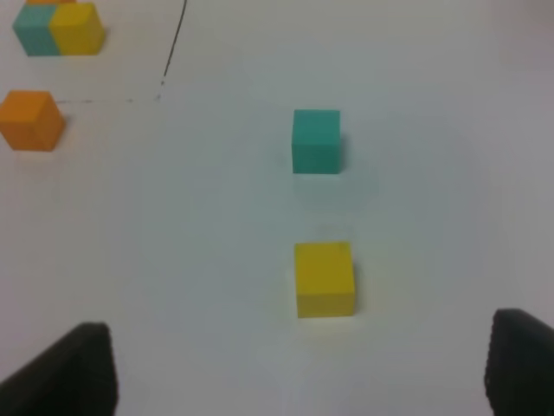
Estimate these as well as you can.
Measured from the gripper's fingertips, which is farther: the yellow cube at <325, 288> or the teal cube at <316, 129>? -> The teal cube.
Are my jaws positioned on the left of the orange cube at <31, 120>? -> No.
Using the orange cube at <31, 120> as the anchor, which vertical direction in the image is the yellow cube at <325, 288>? Answer up or down. -> Down.
